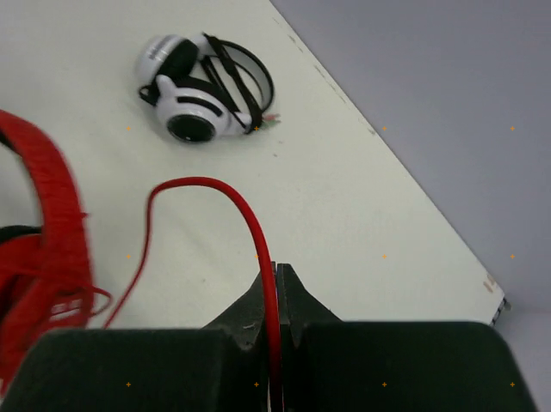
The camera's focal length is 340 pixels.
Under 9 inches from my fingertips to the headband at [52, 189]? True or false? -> true
